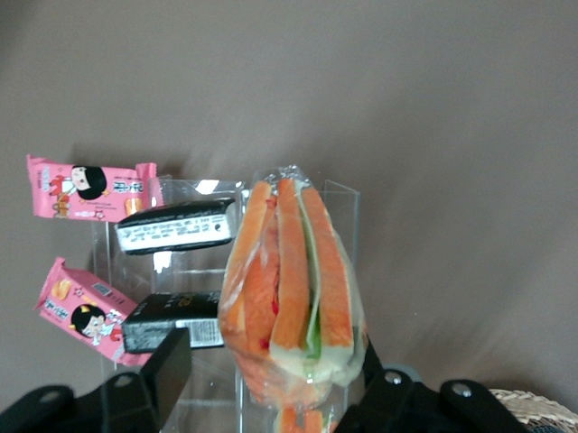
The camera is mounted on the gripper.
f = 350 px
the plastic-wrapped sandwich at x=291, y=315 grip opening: 6 centimetres
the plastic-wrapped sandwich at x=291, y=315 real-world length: 9 centimetres
